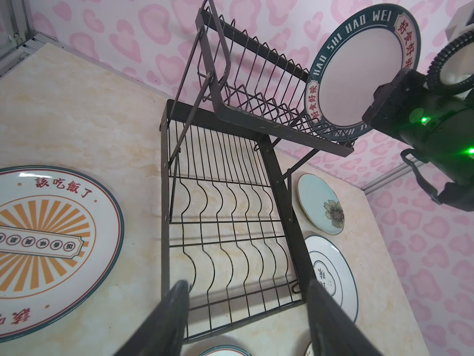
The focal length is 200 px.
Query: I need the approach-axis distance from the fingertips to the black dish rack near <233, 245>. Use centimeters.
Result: 24.3 centimeters
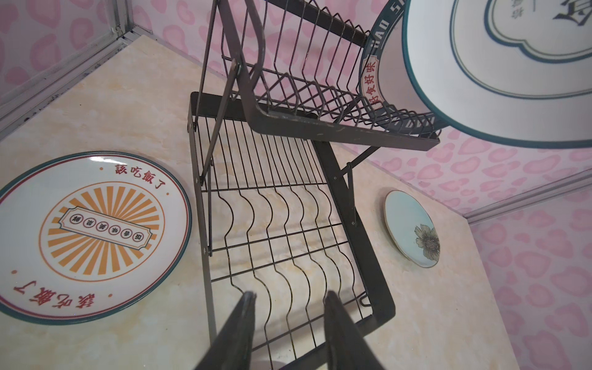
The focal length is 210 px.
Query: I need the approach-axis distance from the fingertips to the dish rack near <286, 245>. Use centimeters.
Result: 22.2 centimeters
